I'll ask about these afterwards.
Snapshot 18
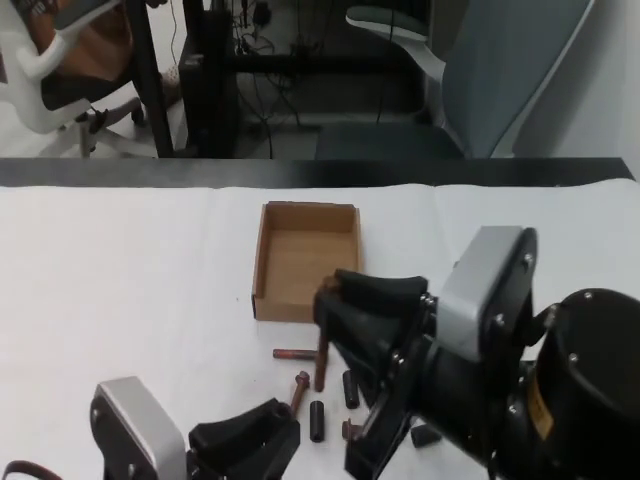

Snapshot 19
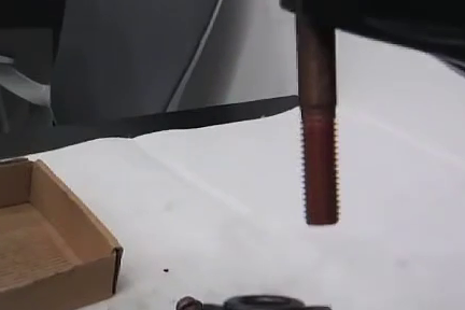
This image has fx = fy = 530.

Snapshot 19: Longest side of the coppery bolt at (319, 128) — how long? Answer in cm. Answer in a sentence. It's 4.8 cm long.
